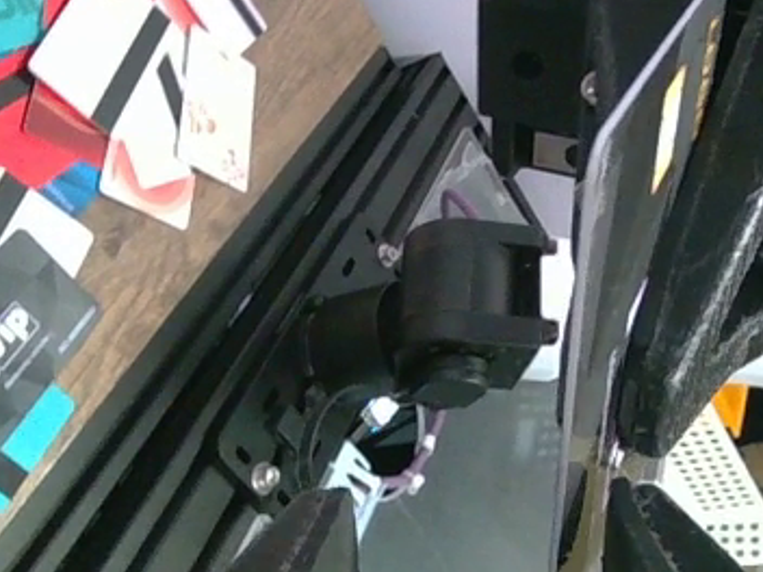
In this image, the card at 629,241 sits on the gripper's right.
